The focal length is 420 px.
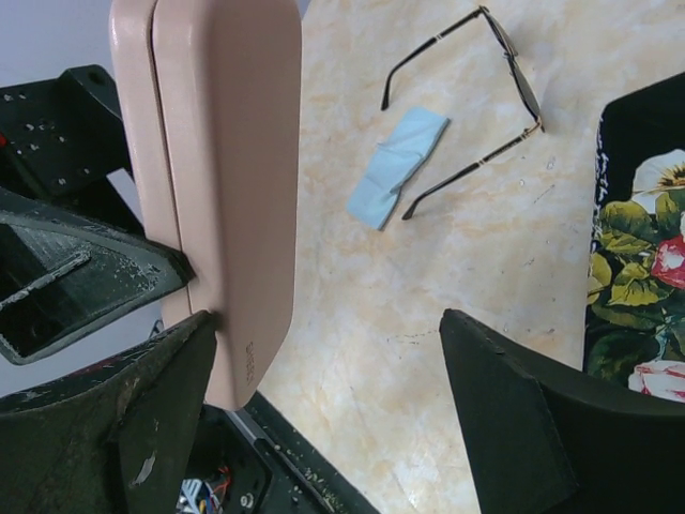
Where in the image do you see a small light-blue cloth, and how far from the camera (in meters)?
(397,166), 0.426 meters

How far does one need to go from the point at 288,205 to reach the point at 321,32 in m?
0.56

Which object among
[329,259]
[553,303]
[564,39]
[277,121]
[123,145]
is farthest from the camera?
[329,259]

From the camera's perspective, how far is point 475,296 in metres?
0.34

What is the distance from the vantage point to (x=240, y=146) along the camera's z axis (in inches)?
5.17

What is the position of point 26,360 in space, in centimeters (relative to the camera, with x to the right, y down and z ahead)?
(-12.0, 3.8, 15.7)

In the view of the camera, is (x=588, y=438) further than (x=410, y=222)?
No

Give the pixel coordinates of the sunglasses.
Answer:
[523, 88]

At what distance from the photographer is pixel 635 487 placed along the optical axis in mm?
59

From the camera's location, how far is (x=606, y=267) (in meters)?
0.26

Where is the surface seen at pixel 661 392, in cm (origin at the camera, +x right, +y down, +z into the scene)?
(17.2, 7.1, 22.3)

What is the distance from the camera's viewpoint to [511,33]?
1.282 ft

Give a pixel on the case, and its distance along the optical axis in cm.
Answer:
(218, 181), 12.4 cm

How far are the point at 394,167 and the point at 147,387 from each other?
1.214 feet

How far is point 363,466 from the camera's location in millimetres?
361

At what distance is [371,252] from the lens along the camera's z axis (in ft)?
1.41

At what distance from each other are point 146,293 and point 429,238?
11.24 inches

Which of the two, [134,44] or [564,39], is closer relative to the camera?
[134,44]

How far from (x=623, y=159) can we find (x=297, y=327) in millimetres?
341

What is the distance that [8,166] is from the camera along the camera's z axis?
18.4 centimetres
